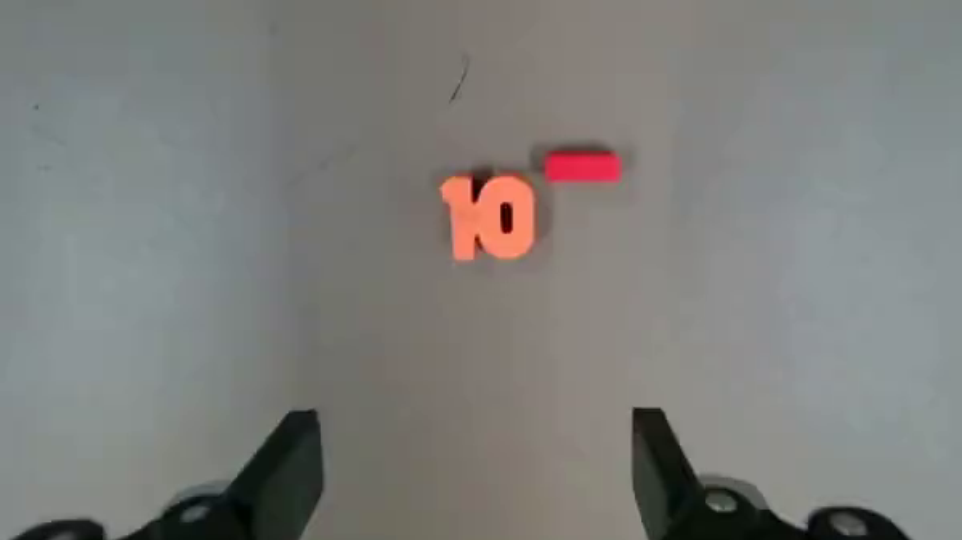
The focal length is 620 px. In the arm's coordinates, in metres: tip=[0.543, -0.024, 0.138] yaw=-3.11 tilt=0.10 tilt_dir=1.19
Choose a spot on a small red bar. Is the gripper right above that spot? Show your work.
Small red bar: pixel (582, 167)
Where the gripper would land: (508, 265)
Error right in the picture ≈ 0.032 m
Error up in the picture ≈ 0.046 m
Picture right, in the arm's axes = (cos(yaw), sin(yaw)) = (cos(-3.11), sin(-3.11)) = (-1.000, -0.032)
Picture up, in the arm's axes = (-sin(yaw), cos(yaw)) = (0.032, -1.000)
Move = error right * picture right + error up * picture up = 0.032 * (-1.000, -0.032) + 0.046 * (0.032, -1.000) = (-0.031, -0.047) m
Goal = tip + move = (0.543, -0.024) + (-0.031, -0.047) = (0.512, -0.071) m
Length of the move = sqrt((-0.031)^2 + (-0.047)^2) = 0.056 m
Lined up (within 0.02 m)? 0.056 >= 0.02, so no
